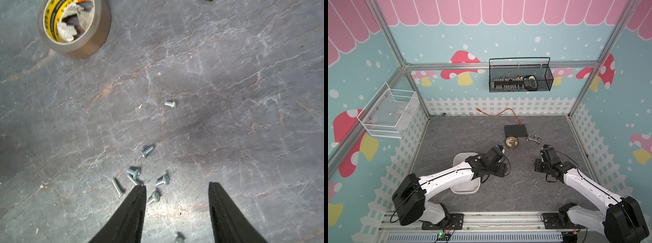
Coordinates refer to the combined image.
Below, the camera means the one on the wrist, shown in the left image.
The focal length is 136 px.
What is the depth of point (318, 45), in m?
0.15
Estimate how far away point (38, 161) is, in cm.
19.6
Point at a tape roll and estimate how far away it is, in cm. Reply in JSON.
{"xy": [87, 48], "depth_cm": 18.7}
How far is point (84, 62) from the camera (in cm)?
19.9
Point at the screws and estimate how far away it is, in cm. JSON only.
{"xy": [147, 151], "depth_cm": 16.8}
